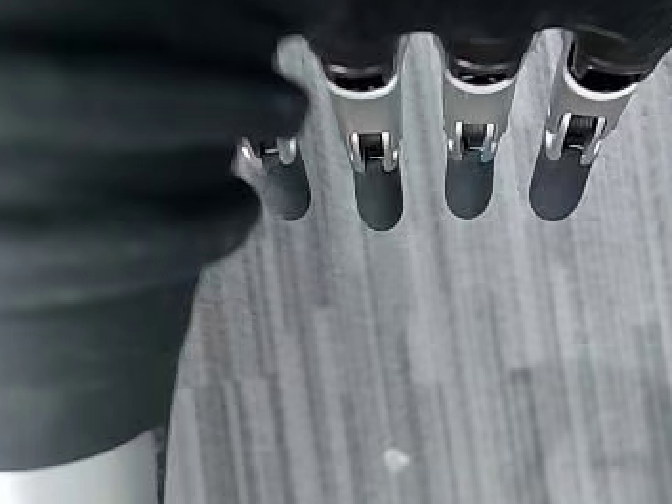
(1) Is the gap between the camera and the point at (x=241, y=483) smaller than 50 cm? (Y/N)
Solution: N.
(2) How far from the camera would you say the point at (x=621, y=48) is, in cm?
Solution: 11.4 cm.
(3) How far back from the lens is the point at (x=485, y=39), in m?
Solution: 0.096 m.
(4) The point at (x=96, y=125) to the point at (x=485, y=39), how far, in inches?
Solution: 2.7 in.
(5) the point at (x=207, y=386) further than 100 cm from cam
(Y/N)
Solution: N.
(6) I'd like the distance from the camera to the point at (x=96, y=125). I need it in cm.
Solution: 4.6 cm.
